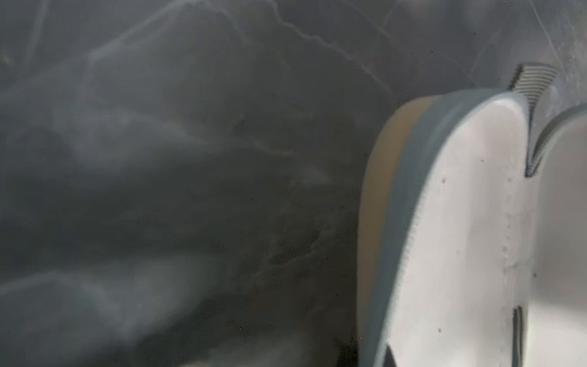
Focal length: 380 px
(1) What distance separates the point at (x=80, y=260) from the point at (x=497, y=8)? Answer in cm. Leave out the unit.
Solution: 19.0
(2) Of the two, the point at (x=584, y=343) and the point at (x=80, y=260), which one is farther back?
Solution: point at (x=584, y=343)
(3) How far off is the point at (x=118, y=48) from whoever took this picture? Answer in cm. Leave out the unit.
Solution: 9.1
